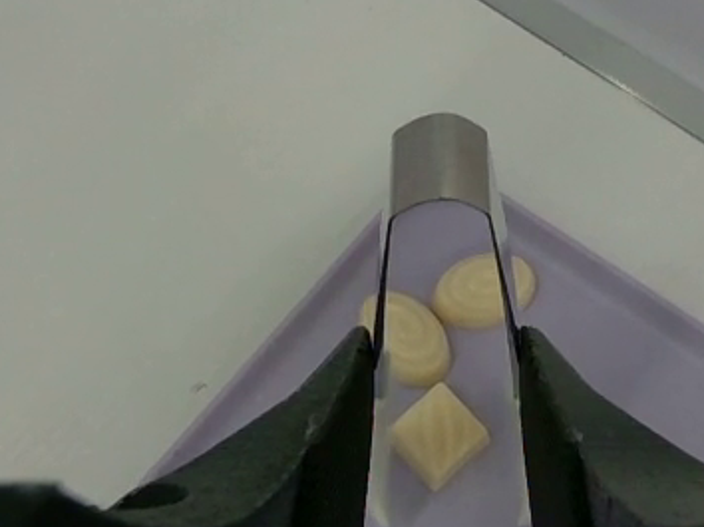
* **camera depth of the point at (64, 343) (metres):** 0.294
* **depth reading for the point at (269, 271) (metres):** 0.301
* **camera range to the point at (104, 207) (metres):** 0.317
* **the point at (671, 197) distance to camera (metres):** 0.304
* **camera range gap the point at (557, 86) over the point at (110, 432) (metres):** 0.051
* **the point at (382, 518) depth estimate (metres):** 0.259
